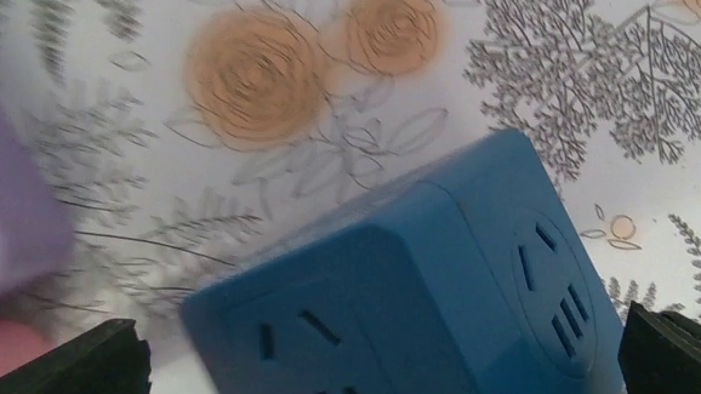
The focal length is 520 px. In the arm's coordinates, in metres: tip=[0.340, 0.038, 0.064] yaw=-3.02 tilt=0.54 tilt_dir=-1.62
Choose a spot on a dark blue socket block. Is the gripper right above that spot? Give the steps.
Dark blue socket block: at (416, 327)
Spot straight below the gripper: (395, 347)
Error right in the image ≈ 0.000 m
Error up in the image ≈ 0.009 m
Image right, in the arm's axes = (cos(yaw), sin(yaw)) = (cos(-3.02), sin(-3.02)) = (-0.993, -0.121)
Image up, in the arm's axes = (-sin(yaw), cos(yaw)) = (0.121, -0.993)
Move = error right × image right + error up × image up = 0.000 × (-0.993, -0.121) + 0.009 × (0.121, -0.993) = (0.001, -0.009) m
New position = tip + move = (0.340, 0.038) + (0.001, -0.009) = (0.341, 0.029) m
Length of the move = √(0.001² + (-0.009)²) = 0.009 m
Lined up (within 0.02 m)? 0.009 < 0.02, so yes
